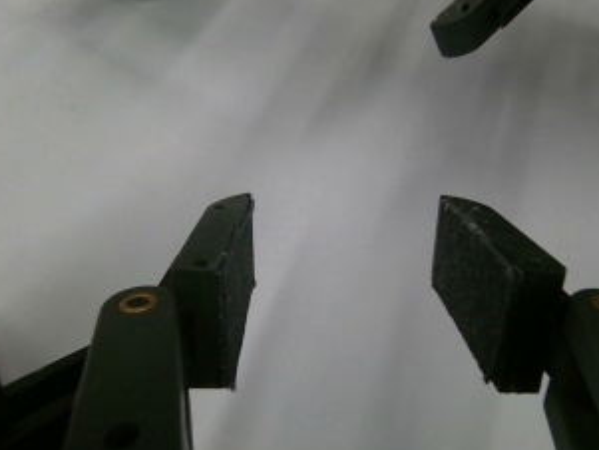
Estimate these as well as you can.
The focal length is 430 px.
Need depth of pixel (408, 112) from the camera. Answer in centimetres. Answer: 23.6 cm
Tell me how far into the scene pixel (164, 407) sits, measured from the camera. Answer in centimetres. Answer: 5.1 cm
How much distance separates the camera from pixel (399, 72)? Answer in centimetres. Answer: 24.7 cm
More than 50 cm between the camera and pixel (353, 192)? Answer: no
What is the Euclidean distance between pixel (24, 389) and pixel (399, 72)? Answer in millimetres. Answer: 236 mm
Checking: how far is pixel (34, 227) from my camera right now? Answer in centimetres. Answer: 16.8 cm
